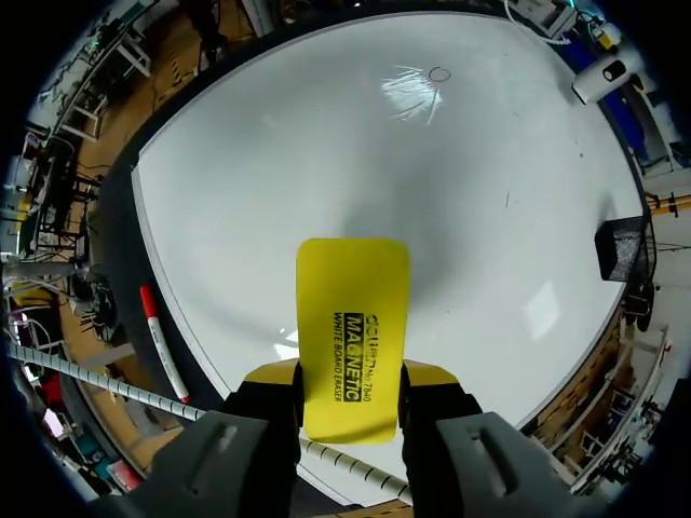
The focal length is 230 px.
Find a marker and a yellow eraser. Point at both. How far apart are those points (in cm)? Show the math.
Marker: at (171, 369), depth ≈ 17.8 cm
Yellow eraser: at (353, 281), depth ≈ 9.8 cm
Gap in the image plane ≈ 23.6 cm
Depth gap = 17.8 - 9.8 = 8.0 cm
Total distance = √(gap in the image plane² + depth gap²) = √(23.6² + 8.0²) = 24.9 cm
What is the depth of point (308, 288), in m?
0.098
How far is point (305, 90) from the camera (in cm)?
17.8
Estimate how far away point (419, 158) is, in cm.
17.7
